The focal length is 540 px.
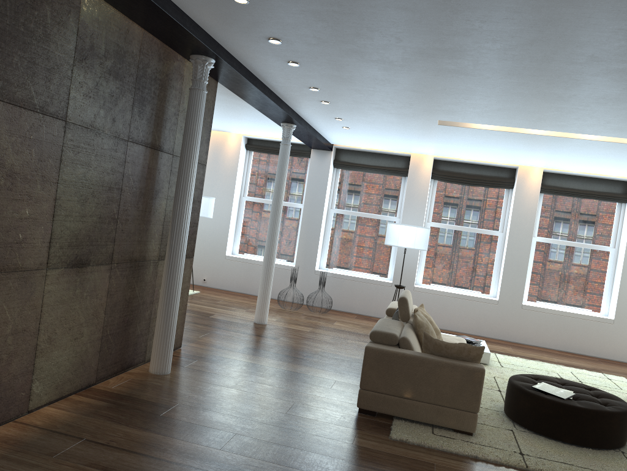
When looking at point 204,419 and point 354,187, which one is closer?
point 204,419

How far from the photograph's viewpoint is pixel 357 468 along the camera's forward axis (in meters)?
3.61

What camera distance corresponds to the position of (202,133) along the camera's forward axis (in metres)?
5.68

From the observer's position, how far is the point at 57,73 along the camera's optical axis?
3.50 metres

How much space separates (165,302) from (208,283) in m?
5.70

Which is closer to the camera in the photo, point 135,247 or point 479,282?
point 135,247

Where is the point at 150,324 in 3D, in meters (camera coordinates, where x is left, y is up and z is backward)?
(1.55, -0.85, -5.19)

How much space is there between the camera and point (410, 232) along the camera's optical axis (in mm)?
8498

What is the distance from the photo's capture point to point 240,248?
35.4 feet

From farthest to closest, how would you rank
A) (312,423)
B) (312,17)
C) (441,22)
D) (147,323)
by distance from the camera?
(147,323)
(312,423)
(312,17)
(441,22)

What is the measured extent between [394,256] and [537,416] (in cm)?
553

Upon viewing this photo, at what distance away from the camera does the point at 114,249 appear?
4.42m

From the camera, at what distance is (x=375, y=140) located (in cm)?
876

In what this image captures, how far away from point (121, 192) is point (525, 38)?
10.6ft

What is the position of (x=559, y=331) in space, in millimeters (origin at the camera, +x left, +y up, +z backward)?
(-4157, -1616, -9160)

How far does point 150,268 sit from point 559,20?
3.82 m

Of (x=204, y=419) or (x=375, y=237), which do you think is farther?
(x=375, y=237)

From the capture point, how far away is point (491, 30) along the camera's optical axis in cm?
360

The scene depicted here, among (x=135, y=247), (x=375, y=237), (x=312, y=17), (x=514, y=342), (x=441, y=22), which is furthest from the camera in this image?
(x=375, y=237)

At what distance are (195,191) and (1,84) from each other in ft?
8.82

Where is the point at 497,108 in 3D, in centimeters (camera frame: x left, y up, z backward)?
(-190, 131, -562)

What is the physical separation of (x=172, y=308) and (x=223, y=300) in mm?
4459

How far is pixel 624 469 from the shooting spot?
4199 millimetres
